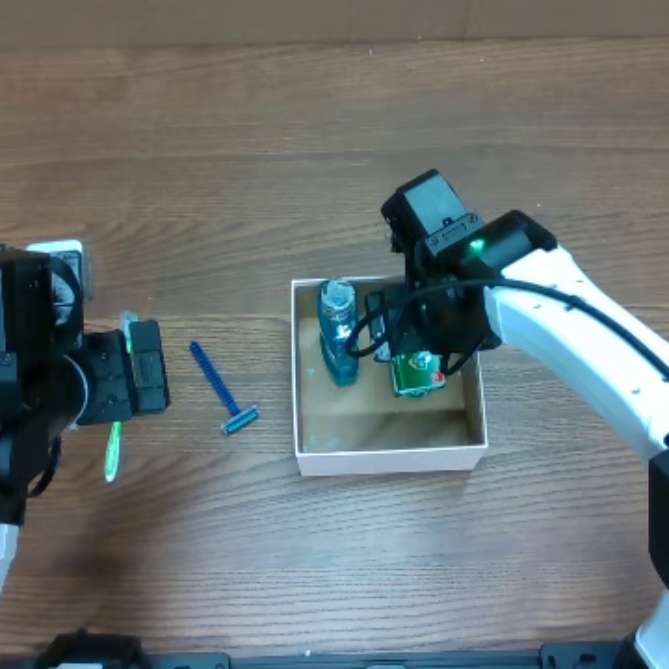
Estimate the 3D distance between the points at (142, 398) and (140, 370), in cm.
2.1
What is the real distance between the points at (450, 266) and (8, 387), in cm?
31.3
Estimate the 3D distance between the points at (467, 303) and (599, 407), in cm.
12.7
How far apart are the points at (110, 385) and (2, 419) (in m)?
0.17
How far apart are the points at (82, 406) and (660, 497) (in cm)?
36.7
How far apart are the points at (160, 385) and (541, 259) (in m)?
0.29
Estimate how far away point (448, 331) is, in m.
0.73
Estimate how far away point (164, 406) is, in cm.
62.1
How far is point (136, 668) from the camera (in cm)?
69.2
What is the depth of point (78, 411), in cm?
56.6
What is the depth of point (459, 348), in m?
0.78
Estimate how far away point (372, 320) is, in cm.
79.0
